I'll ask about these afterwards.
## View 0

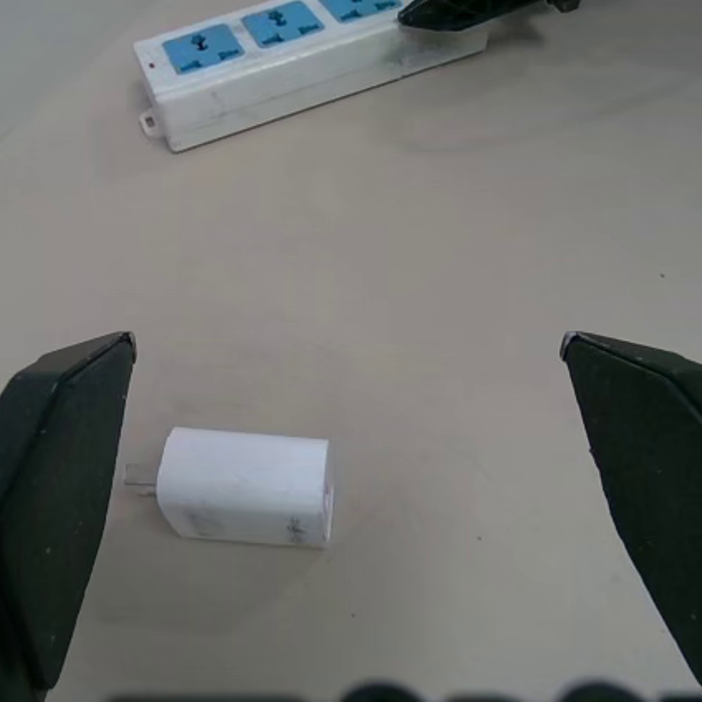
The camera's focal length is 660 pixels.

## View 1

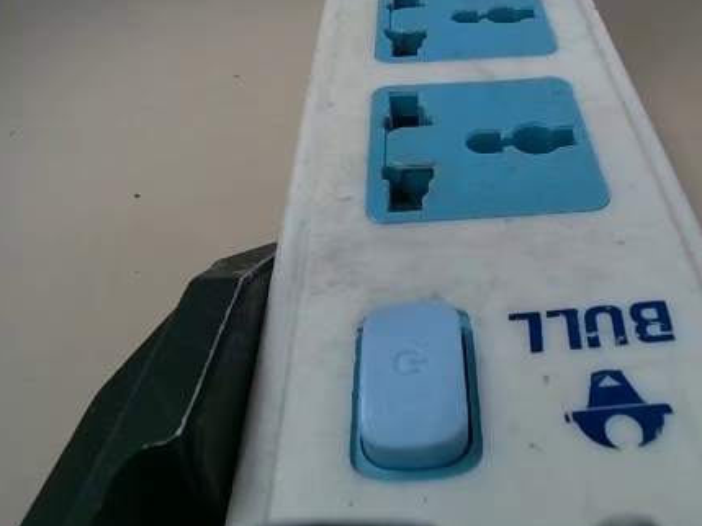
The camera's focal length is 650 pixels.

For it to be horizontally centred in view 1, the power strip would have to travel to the left.
